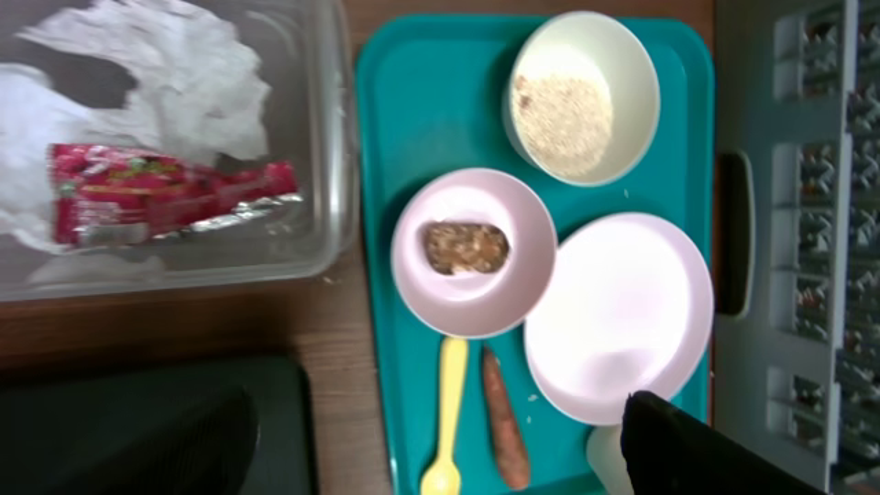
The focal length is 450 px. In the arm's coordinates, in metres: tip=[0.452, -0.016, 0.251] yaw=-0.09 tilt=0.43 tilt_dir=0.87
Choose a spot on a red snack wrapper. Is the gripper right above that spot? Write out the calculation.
Red snack wrapper: pixel (167, 194)
Where the gripper would land: (355, 257)
Offset right in the picture: about -0.117 m
Offset up in the picture: about 0.046 m
Picture right, in the arm's axes = (cos(yaw), sin(yaw)) = (cos(-0.09), sin(-0.09)) = (0.996, -0.090)
Picture up, in the arm's axes = (-sin(yaw), cos(yaw)) = (0.090, 0.996)
Move = offset right * picture right + offset up * picture up = -0.117 * (0.996, -0.090) + 0.046 * (0.090, 0.996) = (-0.112, 0.056) m
Target = tip + move = (0.452, -0.016) + (-0.112, 0.056) = (0.340, 0.040) m
Distance to move = sqrt((-0.112)^2 + 0.056^2) = 0.125 m
Lined up (within 0.02 m)? 0.125 >= 0.02, so no
